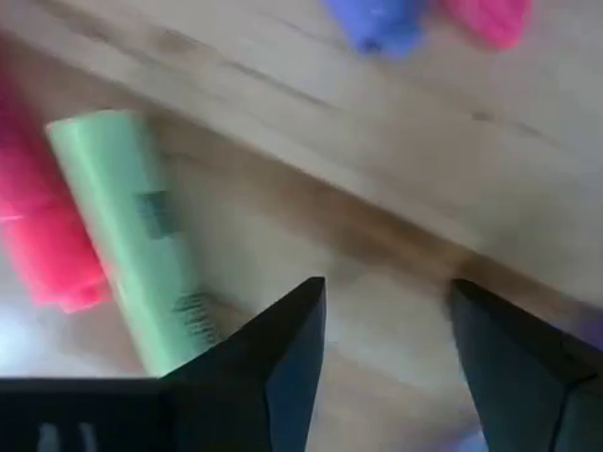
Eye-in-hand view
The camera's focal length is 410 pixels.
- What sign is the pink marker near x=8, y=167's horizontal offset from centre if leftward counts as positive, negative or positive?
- positive
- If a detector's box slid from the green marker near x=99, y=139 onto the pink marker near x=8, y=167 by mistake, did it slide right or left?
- left
